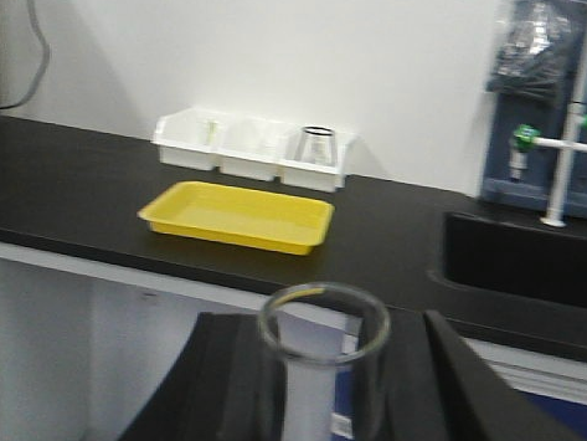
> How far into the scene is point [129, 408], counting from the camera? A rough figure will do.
162 centimeters.
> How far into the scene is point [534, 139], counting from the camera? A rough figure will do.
118 centimeters.
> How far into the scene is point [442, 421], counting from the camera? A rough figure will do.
9 centimeters.
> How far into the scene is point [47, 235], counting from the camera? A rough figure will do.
105 centimeters.
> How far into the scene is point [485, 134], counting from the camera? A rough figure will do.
153 centimeters.
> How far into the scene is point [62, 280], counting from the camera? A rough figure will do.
137 centimeters.
